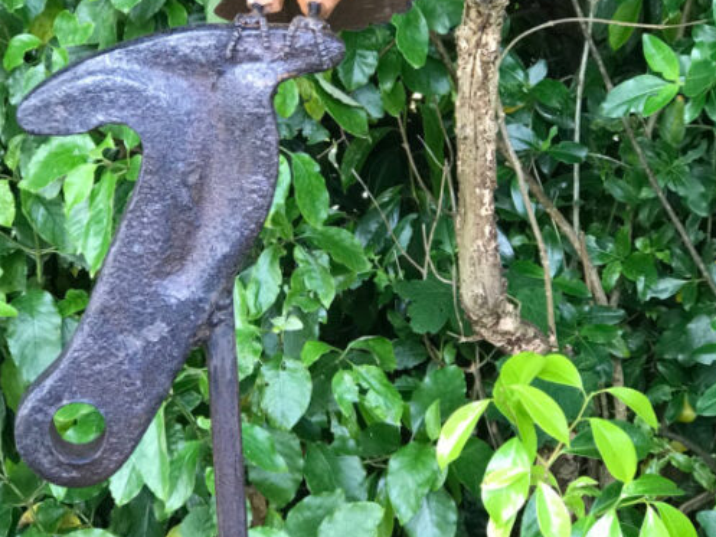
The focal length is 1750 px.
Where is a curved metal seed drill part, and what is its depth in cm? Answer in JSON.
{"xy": [163, 220], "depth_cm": 78.3}
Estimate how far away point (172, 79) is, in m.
0.795
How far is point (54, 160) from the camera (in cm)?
112.3
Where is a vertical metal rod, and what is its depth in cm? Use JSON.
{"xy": [232, 521], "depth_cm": 79.8}
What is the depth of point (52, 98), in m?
0.788
